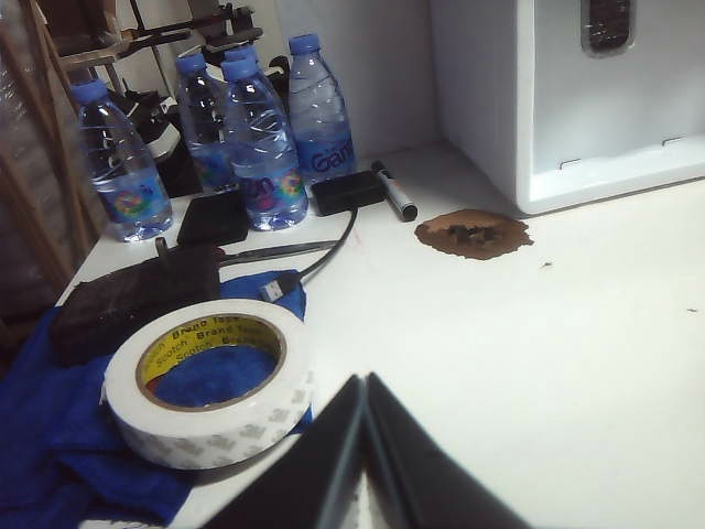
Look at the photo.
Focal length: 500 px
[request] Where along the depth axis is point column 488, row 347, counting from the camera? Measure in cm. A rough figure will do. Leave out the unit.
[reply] 33
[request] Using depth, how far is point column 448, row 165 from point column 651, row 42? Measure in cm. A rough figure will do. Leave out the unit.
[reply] 23
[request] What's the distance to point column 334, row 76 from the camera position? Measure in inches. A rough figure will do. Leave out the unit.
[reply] 24
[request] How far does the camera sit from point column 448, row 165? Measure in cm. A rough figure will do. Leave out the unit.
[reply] 59
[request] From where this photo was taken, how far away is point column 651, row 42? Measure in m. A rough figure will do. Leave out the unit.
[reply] 0.41
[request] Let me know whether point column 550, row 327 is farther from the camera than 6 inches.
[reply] yep
